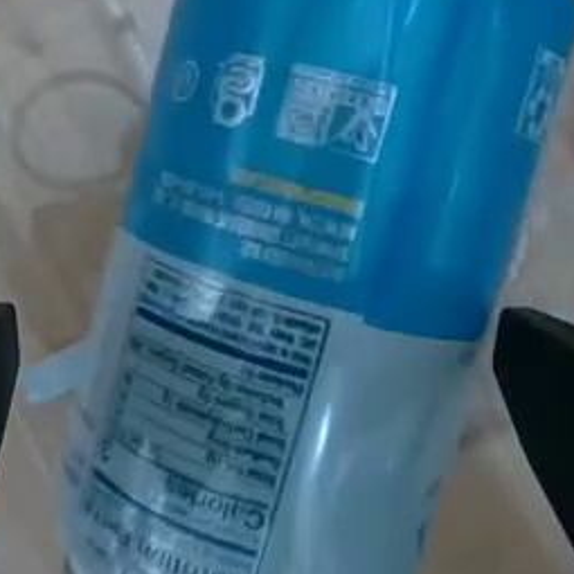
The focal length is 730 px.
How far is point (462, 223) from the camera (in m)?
0.09
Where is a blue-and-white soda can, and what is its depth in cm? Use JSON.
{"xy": [345, 174], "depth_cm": 8.8}
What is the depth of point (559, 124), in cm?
16.0
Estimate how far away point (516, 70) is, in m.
0.09
